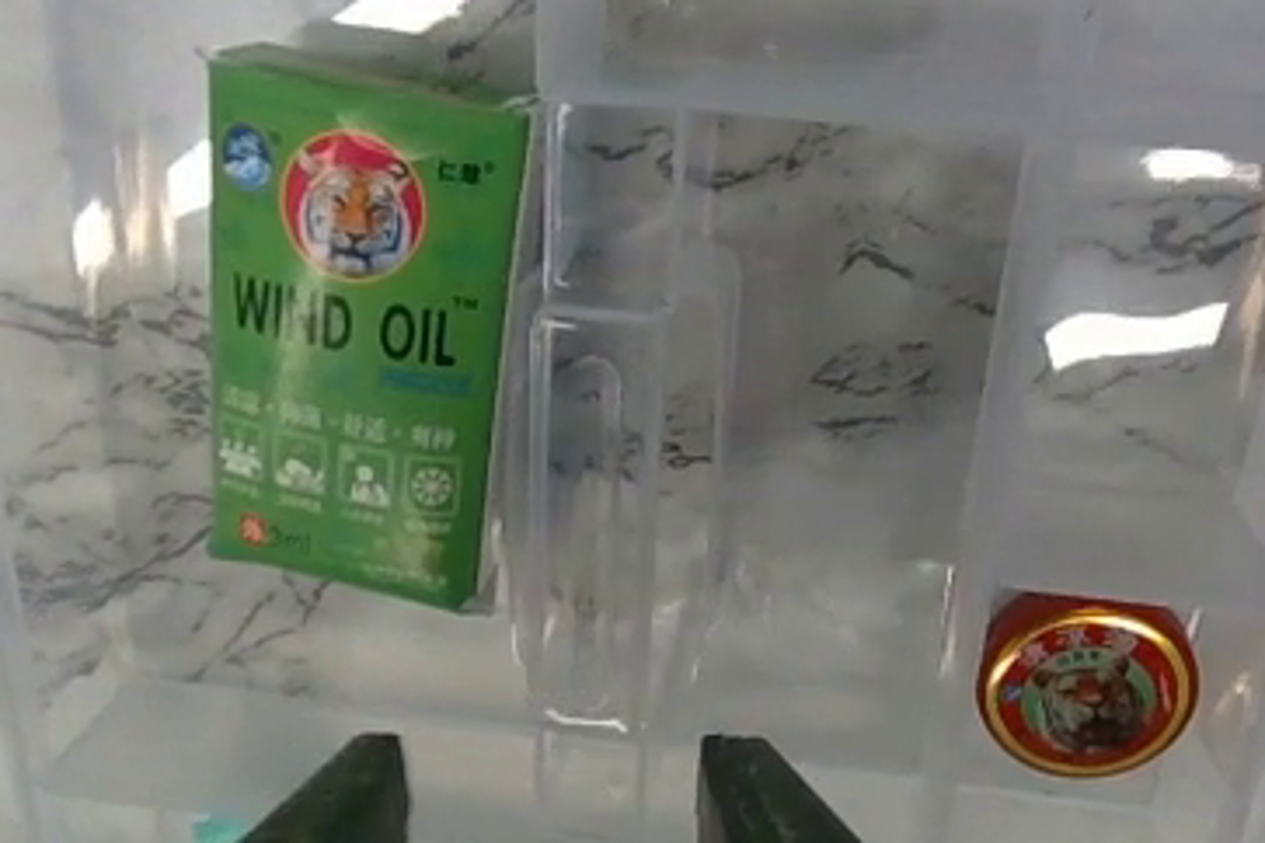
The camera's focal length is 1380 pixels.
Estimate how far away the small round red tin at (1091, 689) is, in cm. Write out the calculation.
Physical span ≈ 2.6 cm
Endpoints: (977, 676), (1195, 701)
Span in the image = √((1195 − 977)² + (701 − 676)²) = 219 px
Depth = focal length × physical span / span in the image = 1380 × 2.6 / 219 = 16.4 cm
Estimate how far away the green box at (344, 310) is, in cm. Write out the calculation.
Physical span ≈ 5.5 cm
Endpoints: (314, 576), (371, 81)
Span in the image = √((371 − 314)² + (576 − 81)²) = 498 px
Depth = focal length × physical span / span in the image = 1380 × 5.5 / 498 = 15.2 cm
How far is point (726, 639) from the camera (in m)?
0.182
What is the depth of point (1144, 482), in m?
0.163
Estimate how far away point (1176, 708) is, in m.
0.164
